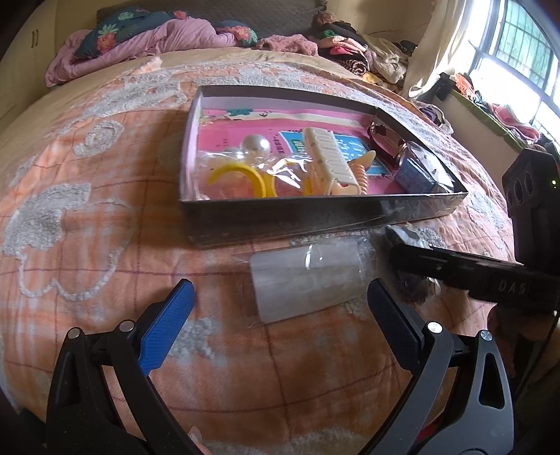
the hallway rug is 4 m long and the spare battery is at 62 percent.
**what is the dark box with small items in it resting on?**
it's resting on the bed, on top of the patterned orange-brown cover.

**Estimate how far from the lens the spot near 330,159 is. Give it in mm.**
148 mm

**How far from the camera would you say the shallow dark box near 315,213 is? Give it in mm.**
130 mm

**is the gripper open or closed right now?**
the gripper is open, with its black fingers spread apart.

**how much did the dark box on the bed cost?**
can't tell from a photo

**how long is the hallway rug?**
the hallway rug is 4 m long.

